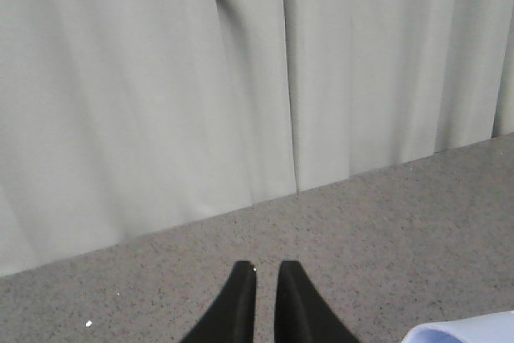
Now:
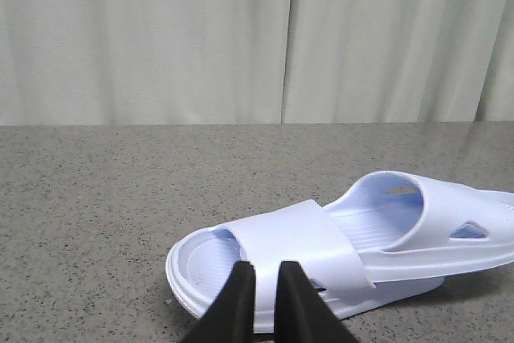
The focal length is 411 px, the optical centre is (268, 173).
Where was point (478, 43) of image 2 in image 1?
[488, 66]
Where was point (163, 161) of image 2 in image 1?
[189, 284]
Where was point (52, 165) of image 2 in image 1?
[79, 321]
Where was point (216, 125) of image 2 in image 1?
[231, 211]
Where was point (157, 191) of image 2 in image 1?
hidden
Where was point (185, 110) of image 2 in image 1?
[198, 202]
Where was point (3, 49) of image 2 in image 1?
[1, 200]
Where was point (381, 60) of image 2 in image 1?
[390, 105]
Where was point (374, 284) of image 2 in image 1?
out of view
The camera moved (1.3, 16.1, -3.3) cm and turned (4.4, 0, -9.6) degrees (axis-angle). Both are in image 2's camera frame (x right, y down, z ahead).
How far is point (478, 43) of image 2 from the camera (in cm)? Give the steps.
In image 1: (488, 66)
Lens distortion: small
Without the rotation = (488, 66) rotated by (-4.4, 0, 9.6) degrees = (497, 136)
Disparity in y = 136 - 43 = 93 px
Pixels from centre = 136 - 173 = -37 px
Depth = (focal length × move down - pixels from centre × move ahead) / disparity = (411 × 16.1 - (-37) × (-3.3)) / 93 = (6617.1 - 122.1) / 93 = 6495 / 93 = 69.8 cm
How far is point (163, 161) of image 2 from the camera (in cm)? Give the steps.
In image 1: (189, 284)
Lens distortion: small
Without the rotation = (189, 284) rotated by (-4.4, 0, 9.6) degrees = (167, 303)
Disparity in y = 303 - 161 = 142 px
Pixels from centre = 303 - 173 = 130 px
Depth = (focal length × move down - pixels from centre × move ahead) / disparity = (411 × 16.1 - 130 × (-3.3)) / 142 = (6617.1 - (-429)) / 142 = 7046.1 / 142 = 49.6 cm
